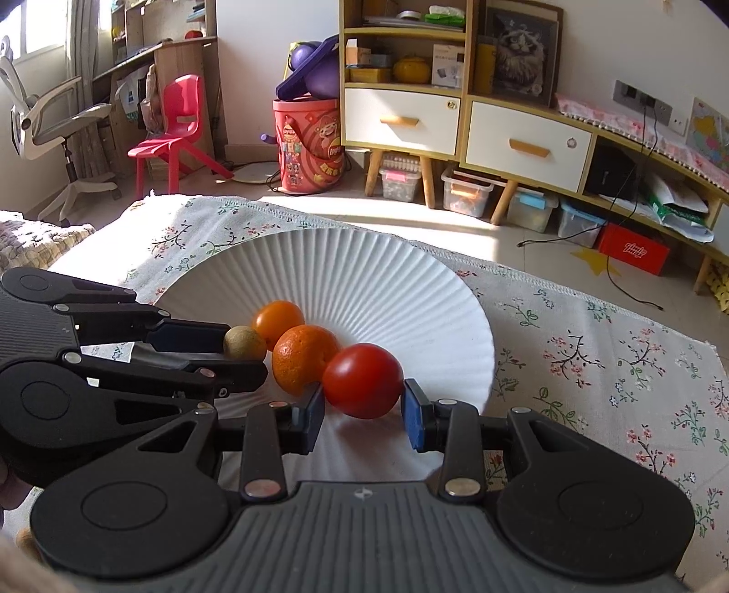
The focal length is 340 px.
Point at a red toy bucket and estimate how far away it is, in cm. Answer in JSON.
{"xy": [307, 124], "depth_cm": 100.2}
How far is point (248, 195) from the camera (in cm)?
117.2
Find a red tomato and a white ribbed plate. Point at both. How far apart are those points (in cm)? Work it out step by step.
Red tomato: pixel (363, 379), depth ≈ 12.7 cm
White ribbed plate: pixel (370, 287), depth ≈ 23.4 cm
Gap in the image plane ≈ 4.3 cm
Depth gap = 23.4 - 12.7 = 10.7 cm
Straight-line distance = √(gap in the image plane² + depth gap²) = √(4.3² + 10.7²) = 11.5 cm
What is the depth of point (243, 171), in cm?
135.0
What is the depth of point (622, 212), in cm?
77.2
